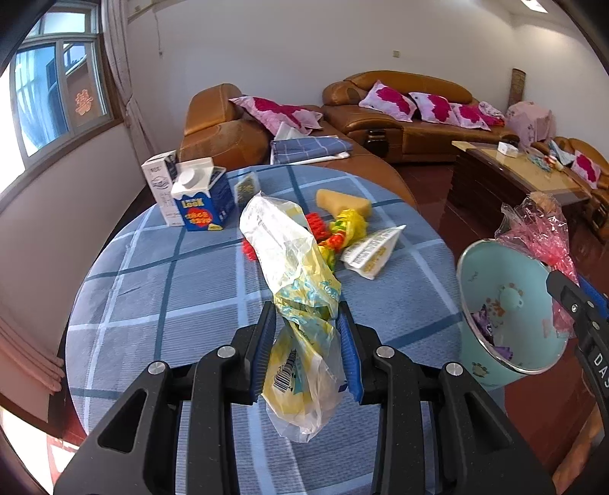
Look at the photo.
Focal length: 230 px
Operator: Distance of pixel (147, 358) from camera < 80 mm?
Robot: Nope
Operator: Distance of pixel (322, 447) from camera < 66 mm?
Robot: Nope
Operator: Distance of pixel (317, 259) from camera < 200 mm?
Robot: Yep
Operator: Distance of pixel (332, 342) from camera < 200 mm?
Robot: Yep
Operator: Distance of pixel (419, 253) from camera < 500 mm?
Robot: Yep
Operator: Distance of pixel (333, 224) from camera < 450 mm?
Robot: Yep
